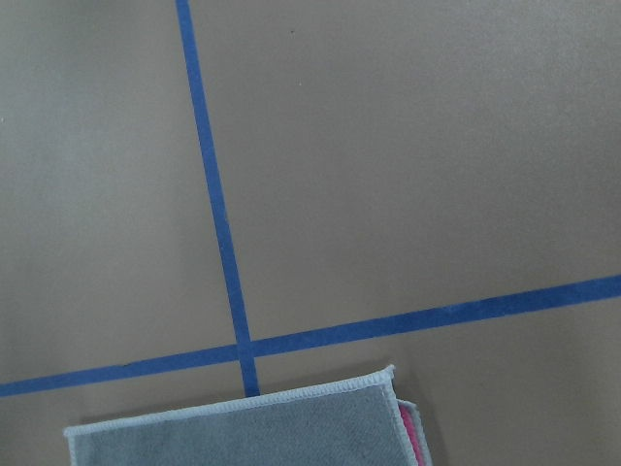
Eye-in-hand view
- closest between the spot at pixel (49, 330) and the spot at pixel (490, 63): The spot at pixel (490, 63)
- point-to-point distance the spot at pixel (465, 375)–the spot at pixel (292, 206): 134 millimetres
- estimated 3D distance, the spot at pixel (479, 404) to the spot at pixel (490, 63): 178 millimetres
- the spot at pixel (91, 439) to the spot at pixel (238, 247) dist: 174 millimetres
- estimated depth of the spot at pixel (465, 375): 230 millimetres
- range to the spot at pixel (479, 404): 227 millimetres
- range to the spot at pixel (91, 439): 311 millimetres
